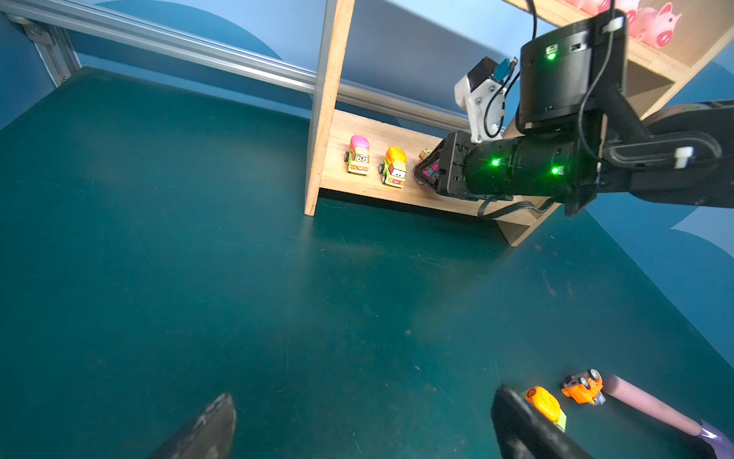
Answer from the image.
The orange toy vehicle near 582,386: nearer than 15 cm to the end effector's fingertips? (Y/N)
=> N
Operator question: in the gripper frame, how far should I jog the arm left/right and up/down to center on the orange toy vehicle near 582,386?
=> right: 26.8 cm and down: 18.3 cm
